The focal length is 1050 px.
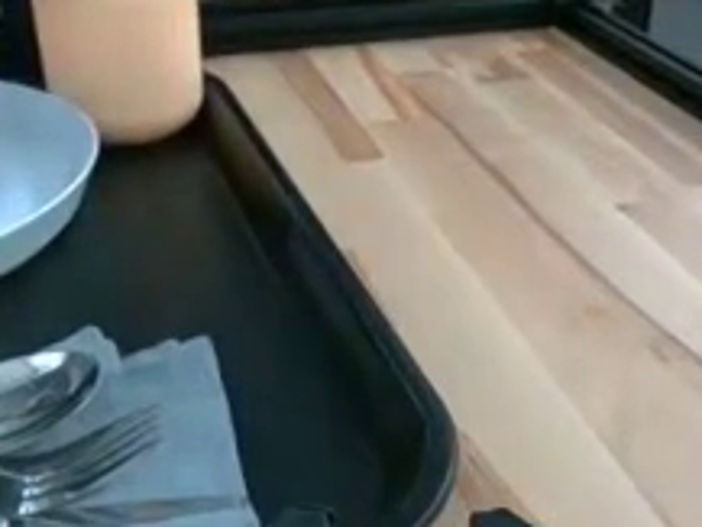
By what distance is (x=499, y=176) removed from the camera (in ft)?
1.819

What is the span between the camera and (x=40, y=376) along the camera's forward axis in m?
0.349

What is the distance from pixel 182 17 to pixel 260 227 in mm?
147

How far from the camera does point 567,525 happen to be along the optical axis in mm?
326

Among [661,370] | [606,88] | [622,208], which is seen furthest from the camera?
[606,88]

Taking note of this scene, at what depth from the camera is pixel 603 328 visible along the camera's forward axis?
16.72 inches

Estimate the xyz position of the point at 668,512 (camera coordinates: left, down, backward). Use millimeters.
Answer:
(-101, 80, -332)

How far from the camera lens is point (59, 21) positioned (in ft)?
1.803

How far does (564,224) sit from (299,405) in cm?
19.0

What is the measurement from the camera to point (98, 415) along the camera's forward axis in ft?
1.101

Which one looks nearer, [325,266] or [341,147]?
[325,266]

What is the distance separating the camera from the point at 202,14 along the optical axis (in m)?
0.763

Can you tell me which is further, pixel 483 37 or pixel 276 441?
pixel 483 37

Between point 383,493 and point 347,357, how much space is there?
0.064 m

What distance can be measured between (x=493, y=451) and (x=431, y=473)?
6.0cm

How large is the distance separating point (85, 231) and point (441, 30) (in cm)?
36.9

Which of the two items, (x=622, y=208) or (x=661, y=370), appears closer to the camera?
(x=661, y=370)

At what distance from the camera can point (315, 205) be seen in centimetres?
52.5

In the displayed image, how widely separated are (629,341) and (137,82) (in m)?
0.293

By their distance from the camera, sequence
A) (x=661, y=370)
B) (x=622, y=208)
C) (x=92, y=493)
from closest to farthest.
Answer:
(x=92, y=493)
(x=661, y=370)
(x=622, y=208)

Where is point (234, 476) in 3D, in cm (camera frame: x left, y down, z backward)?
(3.4, 6.3, -30.4)

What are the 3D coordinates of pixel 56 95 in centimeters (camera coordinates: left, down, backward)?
(15.5, -8.7, -56.2)

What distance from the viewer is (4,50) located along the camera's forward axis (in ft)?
2.284
